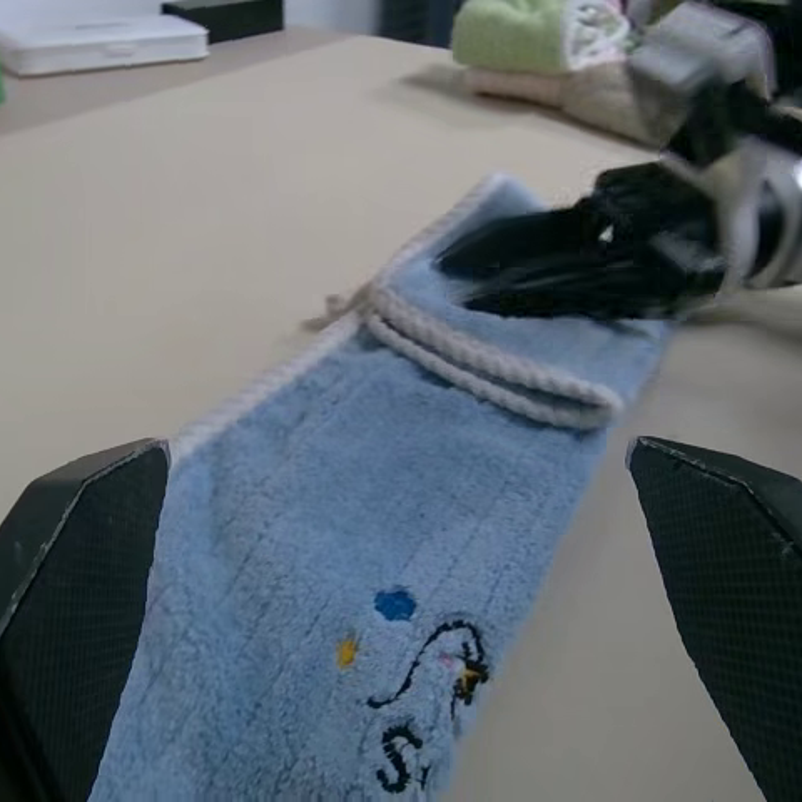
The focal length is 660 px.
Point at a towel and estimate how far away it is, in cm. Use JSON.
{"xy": [363, 522], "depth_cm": 18.5}
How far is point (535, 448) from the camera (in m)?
0.218
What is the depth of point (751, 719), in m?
0.072
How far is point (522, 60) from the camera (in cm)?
57.5
